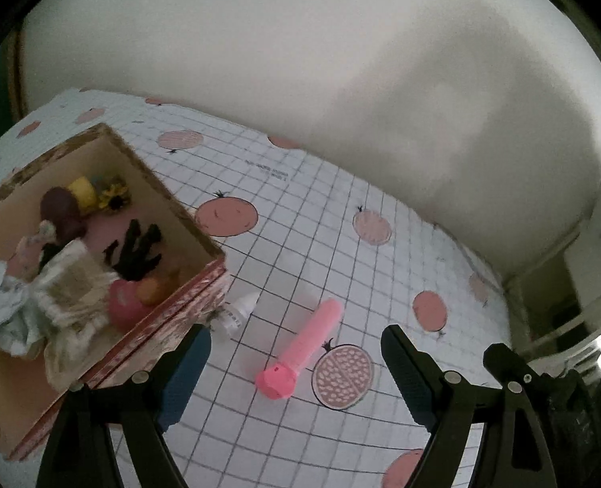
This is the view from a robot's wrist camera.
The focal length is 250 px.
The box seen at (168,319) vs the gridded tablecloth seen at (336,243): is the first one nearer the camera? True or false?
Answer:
true
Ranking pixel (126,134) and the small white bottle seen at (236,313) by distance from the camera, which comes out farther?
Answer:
pixel (126,134)
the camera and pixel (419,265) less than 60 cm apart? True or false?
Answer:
true
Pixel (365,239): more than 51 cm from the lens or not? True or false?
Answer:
false
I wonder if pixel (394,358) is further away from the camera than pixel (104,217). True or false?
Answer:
false
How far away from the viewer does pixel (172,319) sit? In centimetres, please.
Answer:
12
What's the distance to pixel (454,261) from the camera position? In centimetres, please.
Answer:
38
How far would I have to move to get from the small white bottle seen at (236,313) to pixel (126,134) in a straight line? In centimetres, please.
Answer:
35
